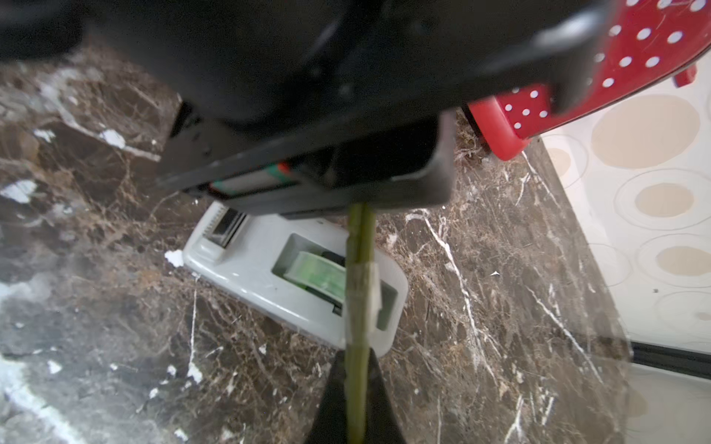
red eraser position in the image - Not in this picture.
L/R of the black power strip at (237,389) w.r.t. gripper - Can't see any black power strip.
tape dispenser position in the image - (265,269)
